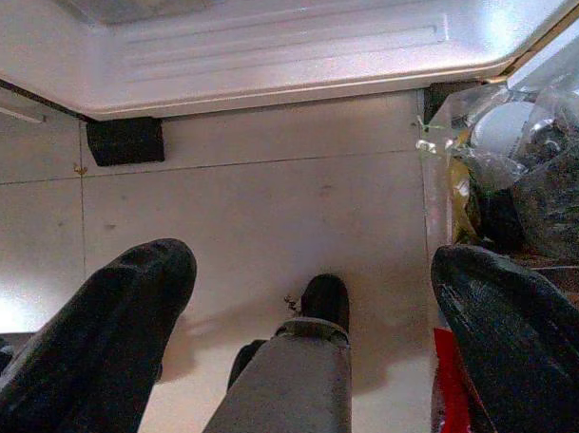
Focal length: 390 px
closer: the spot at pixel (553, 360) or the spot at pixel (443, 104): The spot at pixel (553, 360).
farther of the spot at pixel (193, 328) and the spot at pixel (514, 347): The spot at pixel (193, 328).
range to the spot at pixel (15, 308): 0.702 meters.
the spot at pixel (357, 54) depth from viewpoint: 0.527 meters.
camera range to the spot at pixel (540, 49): 0.437 meters.
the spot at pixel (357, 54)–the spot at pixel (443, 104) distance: 0.156 meters.
